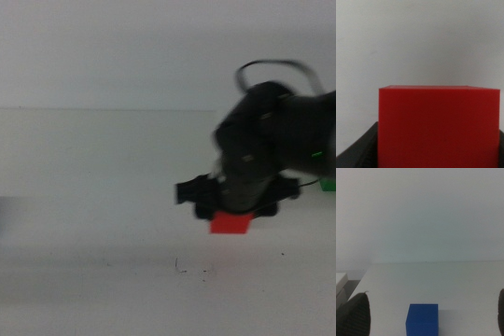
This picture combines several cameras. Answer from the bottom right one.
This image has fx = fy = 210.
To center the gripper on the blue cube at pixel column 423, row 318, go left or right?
Left.

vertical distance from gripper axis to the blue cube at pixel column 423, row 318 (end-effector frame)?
Down 158 millimeters.

